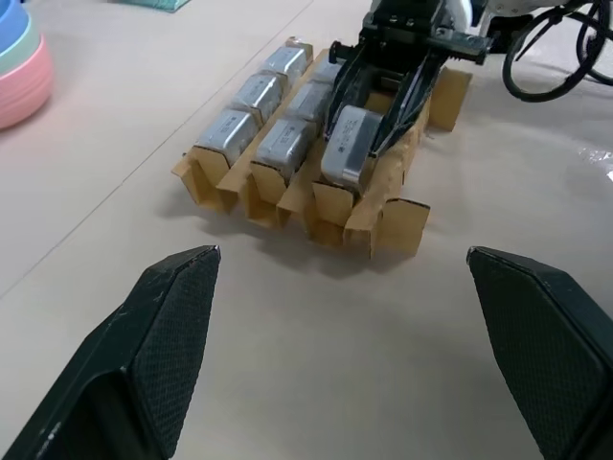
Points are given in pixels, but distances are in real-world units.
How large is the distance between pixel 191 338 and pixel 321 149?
0.637 feet

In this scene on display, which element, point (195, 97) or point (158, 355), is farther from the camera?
point (195, 97)

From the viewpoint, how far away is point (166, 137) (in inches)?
13.12

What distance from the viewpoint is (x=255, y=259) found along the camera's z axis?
0.249 metres

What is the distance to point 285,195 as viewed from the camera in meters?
0.233

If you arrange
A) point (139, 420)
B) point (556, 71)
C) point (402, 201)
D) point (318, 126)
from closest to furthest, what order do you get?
point (139, 420) → point (402, 201) → point (318, 126) → point (556, 71)

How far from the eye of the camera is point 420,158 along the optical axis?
0.978ft

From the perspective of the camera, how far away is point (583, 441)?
0.199 ft

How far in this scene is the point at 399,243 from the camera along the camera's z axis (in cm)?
23.7

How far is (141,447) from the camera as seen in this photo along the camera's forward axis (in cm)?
6.2

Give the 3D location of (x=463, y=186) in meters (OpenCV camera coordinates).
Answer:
(0.115, -0.035, 0.278)

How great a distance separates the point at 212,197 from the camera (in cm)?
27.6

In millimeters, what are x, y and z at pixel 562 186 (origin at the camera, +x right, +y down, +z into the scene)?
(186, -35, 272)

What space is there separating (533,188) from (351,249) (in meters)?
0.145

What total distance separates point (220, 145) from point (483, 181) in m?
0.191

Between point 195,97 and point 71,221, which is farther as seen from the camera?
point 195,97

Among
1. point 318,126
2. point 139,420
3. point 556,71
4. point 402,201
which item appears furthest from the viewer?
point 556,71

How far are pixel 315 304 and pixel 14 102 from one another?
0.319 metres

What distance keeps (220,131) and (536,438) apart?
0.773 feet

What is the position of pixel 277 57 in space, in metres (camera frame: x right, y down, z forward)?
(-0.025, -0.145, 0.309)

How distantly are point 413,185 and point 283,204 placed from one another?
108mm

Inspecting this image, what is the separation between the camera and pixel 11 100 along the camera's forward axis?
32.0cm

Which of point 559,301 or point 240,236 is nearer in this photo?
point 559,301
